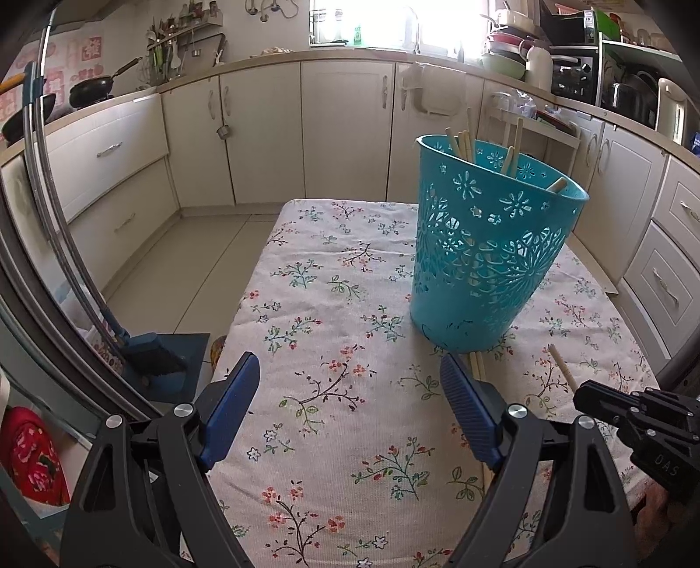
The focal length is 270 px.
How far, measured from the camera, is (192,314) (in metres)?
0.801

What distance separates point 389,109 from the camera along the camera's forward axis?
2.963 ft

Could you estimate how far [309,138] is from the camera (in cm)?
101.1

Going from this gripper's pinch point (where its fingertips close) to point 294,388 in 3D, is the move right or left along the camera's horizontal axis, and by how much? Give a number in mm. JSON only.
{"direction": "left", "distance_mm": 40}

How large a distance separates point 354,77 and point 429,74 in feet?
0.988

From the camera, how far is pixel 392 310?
0.258m

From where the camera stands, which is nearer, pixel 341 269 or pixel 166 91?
pixel 341 269

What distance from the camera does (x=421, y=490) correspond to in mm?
132

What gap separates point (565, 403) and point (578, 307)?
0.517 ft

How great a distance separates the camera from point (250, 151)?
1050mm

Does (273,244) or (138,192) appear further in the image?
(138,192)

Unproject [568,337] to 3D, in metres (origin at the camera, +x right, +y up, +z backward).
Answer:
(0.246, -0.060, -0.222)

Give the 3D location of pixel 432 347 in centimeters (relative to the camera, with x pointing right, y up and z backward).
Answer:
(7.5, -5.6, -22.6)

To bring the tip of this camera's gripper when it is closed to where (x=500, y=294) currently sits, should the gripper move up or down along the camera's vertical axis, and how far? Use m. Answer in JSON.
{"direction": "up", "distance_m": 0.028}

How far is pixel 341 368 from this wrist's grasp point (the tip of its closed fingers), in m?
0.083

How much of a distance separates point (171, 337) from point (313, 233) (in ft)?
2.197

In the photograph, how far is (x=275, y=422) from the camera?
0.169 metres

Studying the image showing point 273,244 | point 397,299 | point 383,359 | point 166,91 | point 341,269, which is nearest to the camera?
point 383,359

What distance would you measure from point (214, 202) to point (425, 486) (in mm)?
1440

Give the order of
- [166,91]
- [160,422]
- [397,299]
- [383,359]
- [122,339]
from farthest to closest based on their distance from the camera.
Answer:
[166,91]
[122,339]
[397,299]
[383,359]
[160,422]

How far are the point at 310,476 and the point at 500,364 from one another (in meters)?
0.183

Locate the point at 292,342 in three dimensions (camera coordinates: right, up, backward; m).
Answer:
(-0.048, -0.050, -0.225)

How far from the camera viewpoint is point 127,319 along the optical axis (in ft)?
2.503

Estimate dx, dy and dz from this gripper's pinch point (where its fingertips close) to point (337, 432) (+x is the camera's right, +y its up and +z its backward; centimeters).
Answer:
(-0.7, -6.8, -3.6)

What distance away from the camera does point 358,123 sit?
0.955 meters

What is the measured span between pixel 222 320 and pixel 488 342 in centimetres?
78.6

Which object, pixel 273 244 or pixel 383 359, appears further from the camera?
pixel 273 244
